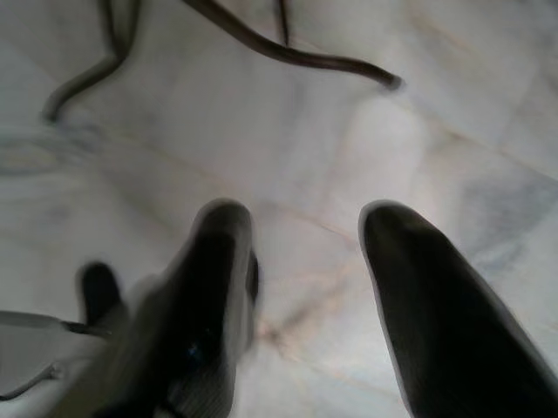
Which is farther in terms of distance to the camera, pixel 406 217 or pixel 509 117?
pixel 509 117

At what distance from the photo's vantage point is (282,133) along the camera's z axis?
63.7cm

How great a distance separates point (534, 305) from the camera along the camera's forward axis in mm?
629

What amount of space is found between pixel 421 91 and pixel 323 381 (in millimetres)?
548

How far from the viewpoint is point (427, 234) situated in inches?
3.06

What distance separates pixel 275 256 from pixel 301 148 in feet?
0.65

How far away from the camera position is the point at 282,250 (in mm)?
632

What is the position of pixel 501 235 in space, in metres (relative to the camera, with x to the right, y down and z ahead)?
(0.397, 0.052, 0.631)

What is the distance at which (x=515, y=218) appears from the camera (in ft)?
2.07

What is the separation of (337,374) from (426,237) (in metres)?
0.62

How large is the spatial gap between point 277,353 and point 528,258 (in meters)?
0.48

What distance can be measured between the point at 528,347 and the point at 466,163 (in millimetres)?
652

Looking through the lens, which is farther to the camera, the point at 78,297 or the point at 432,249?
the point at 78,297

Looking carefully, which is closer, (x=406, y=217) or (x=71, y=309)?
(x=406, y=217)

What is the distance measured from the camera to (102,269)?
638mm

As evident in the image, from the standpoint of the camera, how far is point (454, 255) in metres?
0.07

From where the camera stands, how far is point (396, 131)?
2.077 ft

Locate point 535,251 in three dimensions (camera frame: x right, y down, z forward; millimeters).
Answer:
(457, 80, 630)

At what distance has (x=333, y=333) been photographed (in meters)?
0.63

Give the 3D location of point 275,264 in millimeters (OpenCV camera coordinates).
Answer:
(-10, 104, 631)

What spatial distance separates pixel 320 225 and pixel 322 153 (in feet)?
0.43
